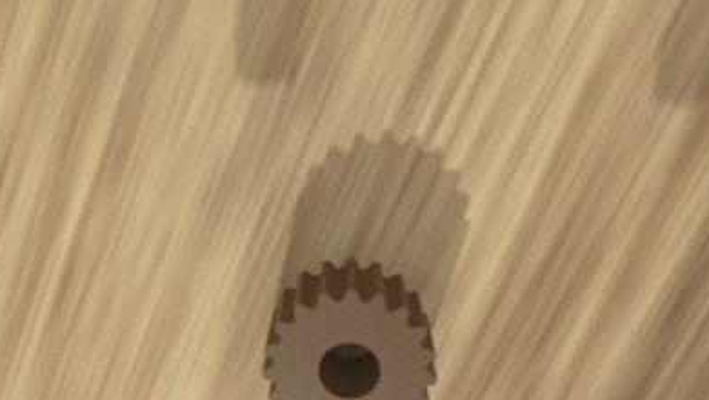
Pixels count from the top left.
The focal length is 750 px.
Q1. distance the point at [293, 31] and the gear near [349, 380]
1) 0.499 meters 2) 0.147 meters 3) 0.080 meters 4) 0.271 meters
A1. 3

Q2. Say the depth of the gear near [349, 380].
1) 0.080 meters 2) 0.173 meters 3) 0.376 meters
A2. 2

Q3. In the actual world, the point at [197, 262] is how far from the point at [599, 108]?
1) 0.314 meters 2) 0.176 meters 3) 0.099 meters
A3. 3

